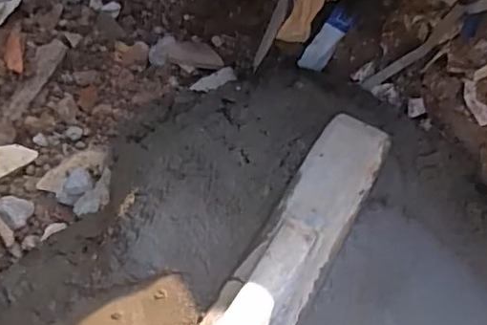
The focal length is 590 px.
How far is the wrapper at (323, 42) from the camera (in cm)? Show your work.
Edge pixels: (344, 8), (303, 70)
True span: about 7.2 cm
Span in pixels = sqrt((344 - 303)^2 + (70 - 8)^2) = 74 px
Distance from the camera = focal length * true span / span in pixels = 590 * 7.2 / 74 = 57.4 cm
